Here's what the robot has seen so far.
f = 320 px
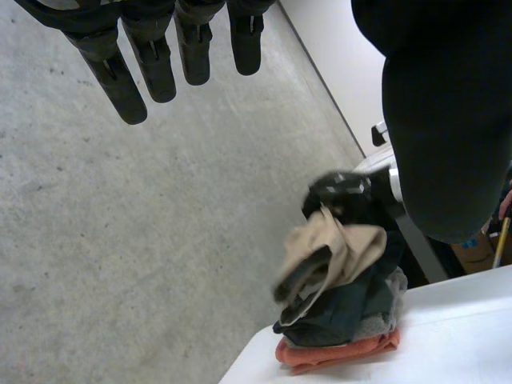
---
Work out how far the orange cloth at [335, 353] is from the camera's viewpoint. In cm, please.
Approx. 53.7 cm.
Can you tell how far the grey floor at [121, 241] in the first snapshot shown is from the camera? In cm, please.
Approx. 69.8 cm.
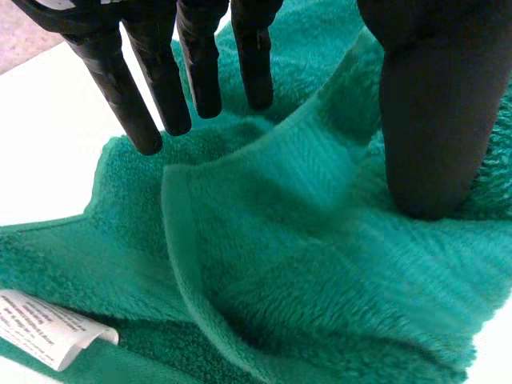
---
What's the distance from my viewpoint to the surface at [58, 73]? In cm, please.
Approx. 40.8 cm.
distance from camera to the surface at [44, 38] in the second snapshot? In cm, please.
Approx. 49.3 cm.
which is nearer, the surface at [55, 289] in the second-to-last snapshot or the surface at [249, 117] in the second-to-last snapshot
The surface at [55, 289] in the second-to-last snapshot.
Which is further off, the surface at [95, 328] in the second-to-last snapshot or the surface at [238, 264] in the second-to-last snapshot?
The surface at [238, 264] in the second-to-last snapshot.
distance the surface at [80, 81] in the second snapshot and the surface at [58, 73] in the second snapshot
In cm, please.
Approx. 7.4 cm.
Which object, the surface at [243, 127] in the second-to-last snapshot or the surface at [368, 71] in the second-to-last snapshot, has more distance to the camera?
The surface at [368, 71] in the second-to-last snapshot.
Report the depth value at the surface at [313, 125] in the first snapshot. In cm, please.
Approx. 200.6 cm.
